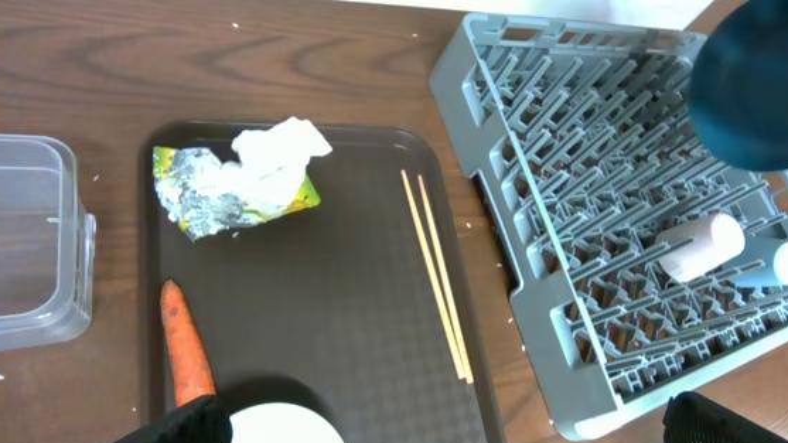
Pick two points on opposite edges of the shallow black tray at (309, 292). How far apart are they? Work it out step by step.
Physical size ≈ 30.5 cm
Edges: (143, 315), (474, 315)
Size in pixels = 474 - 143 = 331 px
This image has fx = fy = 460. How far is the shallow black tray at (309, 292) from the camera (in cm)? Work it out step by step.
Depth = focal length × physical size / size in pixels = 460 × 30.5 / 331 = 42.4 cm
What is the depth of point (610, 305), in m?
0.57
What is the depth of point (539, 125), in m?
0.60
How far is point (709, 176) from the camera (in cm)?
71.5
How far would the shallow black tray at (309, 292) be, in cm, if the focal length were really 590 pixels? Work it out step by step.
Depth = focal length × physical size / size in pixels = 590 × 30.5 / 331 = 54.4 cm
